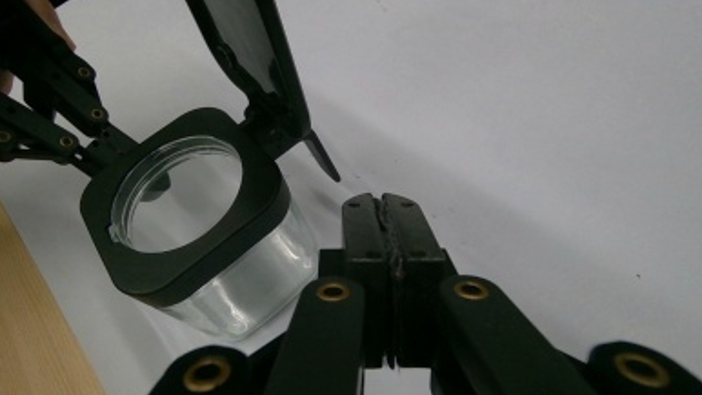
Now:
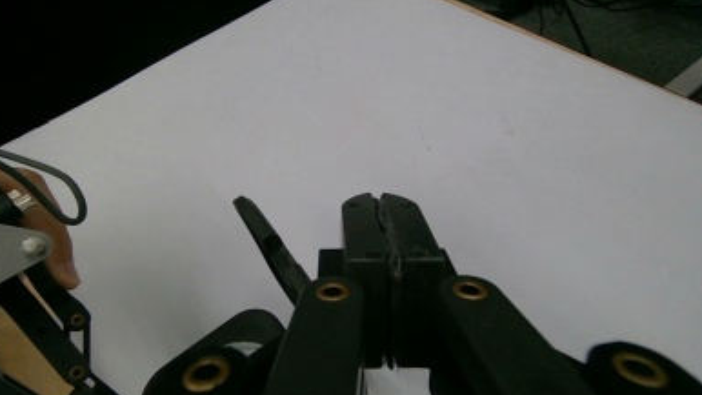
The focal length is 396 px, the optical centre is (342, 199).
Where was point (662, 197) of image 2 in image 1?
[628, 12]
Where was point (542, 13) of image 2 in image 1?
out of view
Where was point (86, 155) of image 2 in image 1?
hidden
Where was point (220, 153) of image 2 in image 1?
[174, 47]
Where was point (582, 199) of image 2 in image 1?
[547, 27]
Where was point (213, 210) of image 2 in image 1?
[170, 96]
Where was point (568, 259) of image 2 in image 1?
[536, 78]
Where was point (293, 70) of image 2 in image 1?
out of view
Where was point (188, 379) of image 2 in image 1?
on the gripper
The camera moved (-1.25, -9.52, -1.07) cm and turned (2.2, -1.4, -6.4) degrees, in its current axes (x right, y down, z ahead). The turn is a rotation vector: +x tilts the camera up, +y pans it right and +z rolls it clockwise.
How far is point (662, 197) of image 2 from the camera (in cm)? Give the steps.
Same point in image 1: (628, 12)
Lens distortion: small
Corrected for the turn = (628, 12) rotated by (-2.2, 1.4, 6.4) degrees = (657, 60)
Parallax in y = 60 − 197 = -137 px
Pixels from centre = 60 − 199 = -139 px
Depth = (focal length × move down − pixels from centre × move ahead) ÷ parallax = (396 × (-9.52) − (-139) × (-1.07)) ÷ (-137) = (-3769.92 − 148.73) ÷ (-137) = -3918.65 ÷ (-137) = 28.6 cm
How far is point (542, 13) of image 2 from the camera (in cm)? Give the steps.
Same point in image 1: out of view, so can't triangulate
Estimated depth ≈ 148.2 cm
